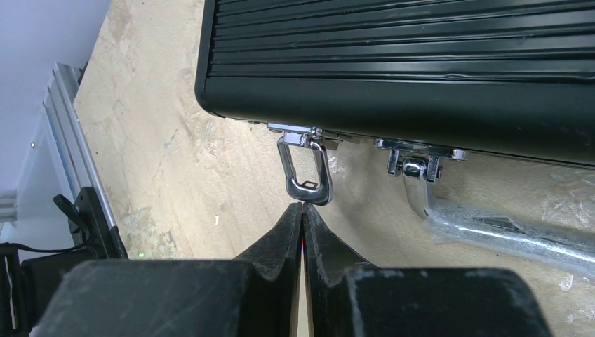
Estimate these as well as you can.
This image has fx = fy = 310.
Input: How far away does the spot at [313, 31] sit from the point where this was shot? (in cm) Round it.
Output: About 10 centimetres from the camera.
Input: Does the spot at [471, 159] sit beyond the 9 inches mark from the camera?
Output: nope
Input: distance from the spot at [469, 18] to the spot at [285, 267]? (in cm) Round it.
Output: Approximately 8 centimetres.
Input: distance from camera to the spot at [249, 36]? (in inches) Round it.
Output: The spot at [249, 36] sits about 5 inches away.
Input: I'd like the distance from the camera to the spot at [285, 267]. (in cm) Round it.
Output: 7 centimetres or so.
